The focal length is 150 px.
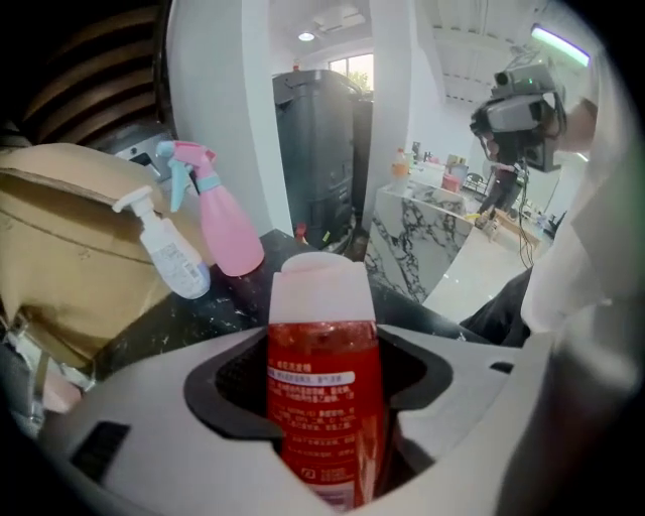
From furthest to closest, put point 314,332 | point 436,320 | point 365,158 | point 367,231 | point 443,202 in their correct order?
point 367,231, point 365,158, point 443,202, point 436,320, point 314,332

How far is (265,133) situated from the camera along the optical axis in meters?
0.388

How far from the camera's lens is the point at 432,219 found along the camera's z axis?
58.9 centimetres

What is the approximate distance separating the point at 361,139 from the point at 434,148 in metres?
3.031

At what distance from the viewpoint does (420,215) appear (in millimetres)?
622

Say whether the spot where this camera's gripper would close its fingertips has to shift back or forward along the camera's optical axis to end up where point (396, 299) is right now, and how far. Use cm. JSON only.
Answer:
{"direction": "forward", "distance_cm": 8.2}

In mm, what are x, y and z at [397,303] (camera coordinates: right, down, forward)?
(101, 65, 187)

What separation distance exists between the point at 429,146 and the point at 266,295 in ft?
13.824

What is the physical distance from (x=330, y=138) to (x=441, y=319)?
2.762 feet

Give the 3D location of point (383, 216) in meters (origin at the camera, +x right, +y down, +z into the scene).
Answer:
(0.328, -0.209, 0.766)

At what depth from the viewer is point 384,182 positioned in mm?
1050

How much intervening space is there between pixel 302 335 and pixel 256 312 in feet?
0.474

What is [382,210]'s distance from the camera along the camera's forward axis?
0.751 m

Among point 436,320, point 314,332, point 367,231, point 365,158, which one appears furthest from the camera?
point 367,231

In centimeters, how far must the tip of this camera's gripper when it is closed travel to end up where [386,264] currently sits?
90.5

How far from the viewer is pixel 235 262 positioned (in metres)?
0.218

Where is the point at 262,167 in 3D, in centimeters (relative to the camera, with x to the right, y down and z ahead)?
(-19.6, -28.9, 44.3)

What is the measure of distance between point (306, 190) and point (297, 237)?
10.44 inches

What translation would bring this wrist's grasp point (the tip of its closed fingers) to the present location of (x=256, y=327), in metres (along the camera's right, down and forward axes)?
(-0.090, 0.036, 0.061)

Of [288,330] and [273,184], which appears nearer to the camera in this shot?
[288,330]

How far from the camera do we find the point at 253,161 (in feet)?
1.427

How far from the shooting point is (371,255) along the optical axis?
974mm

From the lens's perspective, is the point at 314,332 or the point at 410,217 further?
the point at 410,217

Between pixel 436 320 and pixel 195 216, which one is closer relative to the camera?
pixel 436 320

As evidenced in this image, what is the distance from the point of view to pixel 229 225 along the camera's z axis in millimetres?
197

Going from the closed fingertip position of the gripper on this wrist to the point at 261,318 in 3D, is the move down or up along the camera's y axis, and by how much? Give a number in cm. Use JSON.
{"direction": "down", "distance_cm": 2.9}

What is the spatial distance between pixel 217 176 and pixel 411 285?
101.8 centimetres
